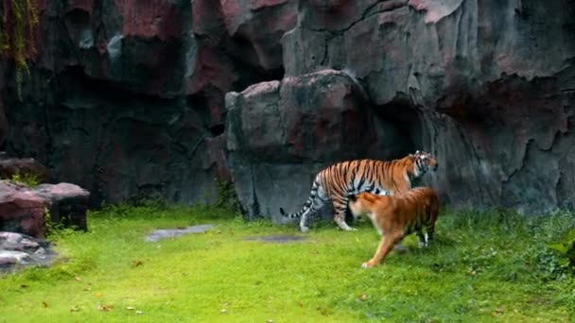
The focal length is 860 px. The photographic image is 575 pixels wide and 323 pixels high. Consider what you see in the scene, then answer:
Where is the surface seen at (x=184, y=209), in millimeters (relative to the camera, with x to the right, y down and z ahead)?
(-2058, 958, 17219)

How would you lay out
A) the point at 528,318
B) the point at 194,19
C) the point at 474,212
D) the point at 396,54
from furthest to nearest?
the point at 194,19 > the point at 396,54 > the point at 474,212 > the point at 528,318

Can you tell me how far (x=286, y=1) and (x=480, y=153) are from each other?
5839 millimetres

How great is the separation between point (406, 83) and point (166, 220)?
5415 millimetres

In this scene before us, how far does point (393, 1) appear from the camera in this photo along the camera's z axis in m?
13.1

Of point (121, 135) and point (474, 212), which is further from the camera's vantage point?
point (121, 135)

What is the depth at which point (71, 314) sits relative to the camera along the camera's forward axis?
7207 mm

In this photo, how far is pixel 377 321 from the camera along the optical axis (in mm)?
6770

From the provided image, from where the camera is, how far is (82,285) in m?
8.69

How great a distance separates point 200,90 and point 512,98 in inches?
337

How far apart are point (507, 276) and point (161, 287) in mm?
3297

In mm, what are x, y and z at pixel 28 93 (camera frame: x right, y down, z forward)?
(-5183, -1374, 17203)

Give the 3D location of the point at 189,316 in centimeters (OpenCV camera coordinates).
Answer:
(-80, 128, 706)

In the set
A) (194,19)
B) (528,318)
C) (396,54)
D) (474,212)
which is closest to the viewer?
(528,318)

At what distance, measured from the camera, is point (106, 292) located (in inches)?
325

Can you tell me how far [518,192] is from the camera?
34.8 feet

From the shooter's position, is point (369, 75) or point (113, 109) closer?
point (369, 75)

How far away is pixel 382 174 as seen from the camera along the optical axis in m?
13.4

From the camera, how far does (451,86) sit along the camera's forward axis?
416 inches

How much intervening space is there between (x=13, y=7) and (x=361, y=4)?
5.69m

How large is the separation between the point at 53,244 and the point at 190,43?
7.57 m

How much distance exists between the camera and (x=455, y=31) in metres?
10.6
